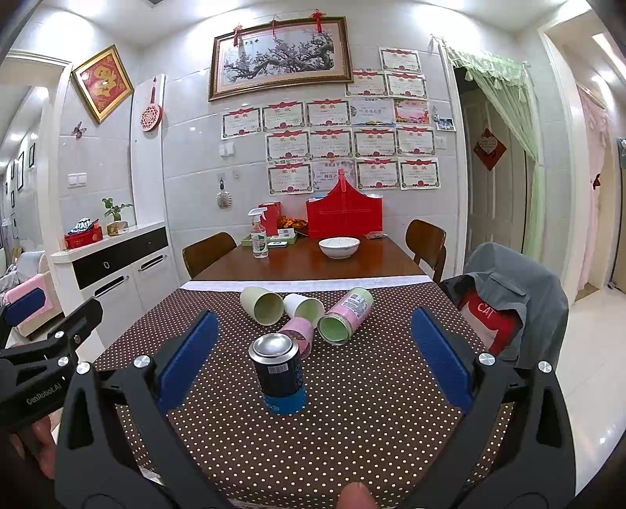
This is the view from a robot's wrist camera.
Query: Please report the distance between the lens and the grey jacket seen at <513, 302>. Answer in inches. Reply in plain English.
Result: The camera is 20.1 inches from the grey jacket seen at <513, 302>.
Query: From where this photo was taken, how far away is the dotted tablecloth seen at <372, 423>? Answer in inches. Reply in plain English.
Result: 10.1 inches or so.
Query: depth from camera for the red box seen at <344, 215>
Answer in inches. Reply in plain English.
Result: 51.5 inches or so.
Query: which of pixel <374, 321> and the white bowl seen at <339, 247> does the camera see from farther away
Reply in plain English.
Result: The white bowl seen at <339, 247>, by depth.
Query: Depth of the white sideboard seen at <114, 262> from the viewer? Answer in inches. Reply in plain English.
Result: 41.4 inches from the camera.
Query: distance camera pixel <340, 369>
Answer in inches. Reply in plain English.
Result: About 14.9 inches.
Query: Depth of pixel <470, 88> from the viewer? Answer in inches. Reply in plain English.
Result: I'd say 66.6 inches.
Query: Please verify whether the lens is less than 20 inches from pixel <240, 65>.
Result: No
